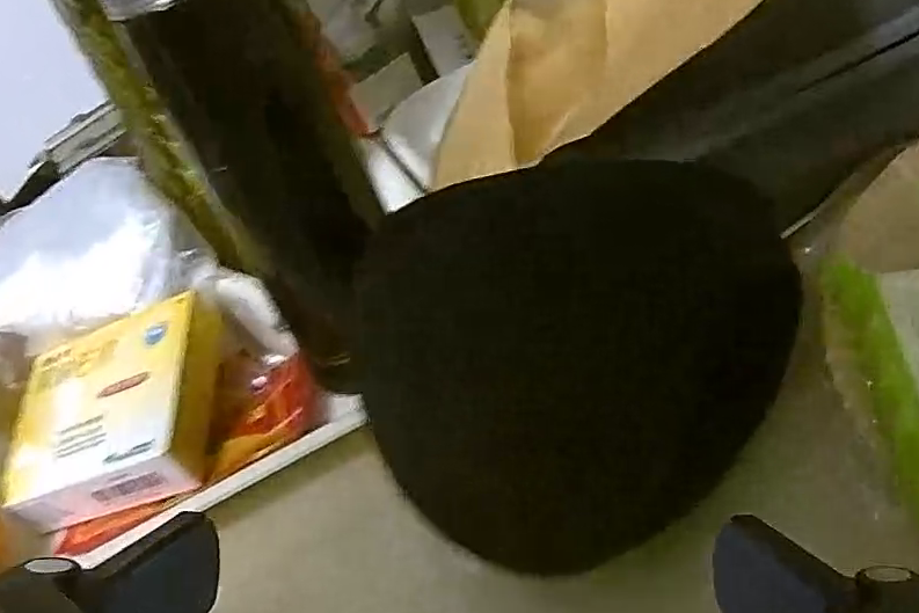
If the robot grabbed at the view's centre and missed the brown envelope, which way should the next attempt move, right or left?

right

Working up from the photo's lower edge, would the black soft cap seen at (574,358) be met later than the brown envelope?

no

Turn the image upside down: which of the brown envelope or the black soft cap seen at (574,358) would now appear higher?

the black soft cap

